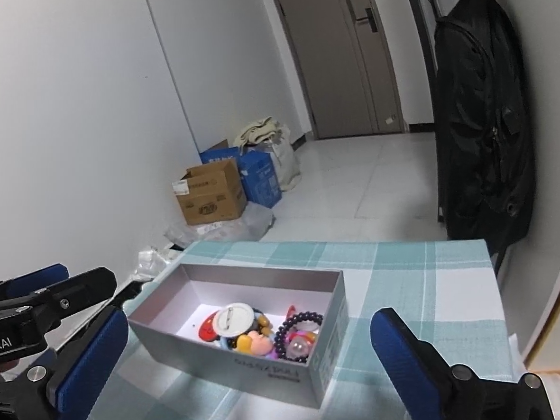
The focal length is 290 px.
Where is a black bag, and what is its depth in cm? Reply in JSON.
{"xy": [485, 155], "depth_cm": 31.8}
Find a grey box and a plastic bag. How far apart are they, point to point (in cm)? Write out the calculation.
Grey box: at (167, 302), depth ≈ 29.7 cm
Plastic bag: at (256, 219), depth ≈ 128.1 cm
Gap across the image ≈ 15.8 cm
Depth gap = 128.1 − 29.7 = 98.4 cm
Distance = √(gap across the image² + depth gap²) = √(15.8² + 98.4²) = 99.7 cm
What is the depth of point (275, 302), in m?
0.281
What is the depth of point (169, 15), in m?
1.216
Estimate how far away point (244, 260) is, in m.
0.406
